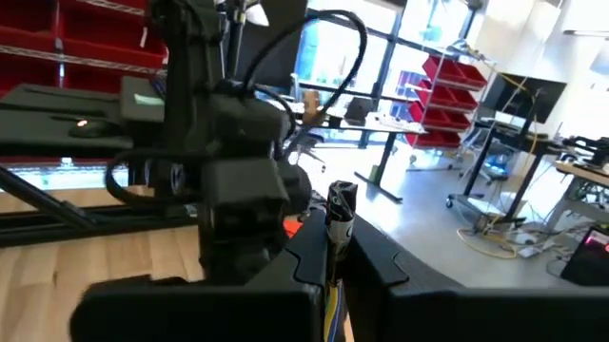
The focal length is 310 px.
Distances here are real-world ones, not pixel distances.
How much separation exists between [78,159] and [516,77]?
11.264 feet

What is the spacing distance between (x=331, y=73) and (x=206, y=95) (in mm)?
3940

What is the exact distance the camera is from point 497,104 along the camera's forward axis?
10.103ft

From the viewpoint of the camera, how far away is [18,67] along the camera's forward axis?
1.631 meters

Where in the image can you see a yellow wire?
[333,299]

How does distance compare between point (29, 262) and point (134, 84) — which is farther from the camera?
point (134, 84)

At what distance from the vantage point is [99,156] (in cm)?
82.4

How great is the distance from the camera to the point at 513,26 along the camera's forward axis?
4.570 m

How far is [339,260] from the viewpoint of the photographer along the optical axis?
8.8 centimetres

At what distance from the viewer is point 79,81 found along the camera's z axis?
175.2cm

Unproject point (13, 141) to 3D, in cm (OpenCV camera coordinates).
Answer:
(-69.6, -7.3, 73.0)

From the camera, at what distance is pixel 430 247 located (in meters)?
2.587

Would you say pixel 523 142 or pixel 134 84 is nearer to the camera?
pixel 134 84

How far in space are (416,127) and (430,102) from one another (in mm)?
1778

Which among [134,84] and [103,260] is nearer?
[103,260]

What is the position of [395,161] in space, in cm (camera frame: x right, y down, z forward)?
(130.4, -13.9, 446.6)

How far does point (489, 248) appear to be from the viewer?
9.090 ft

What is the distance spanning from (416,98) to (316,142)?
1.956 m
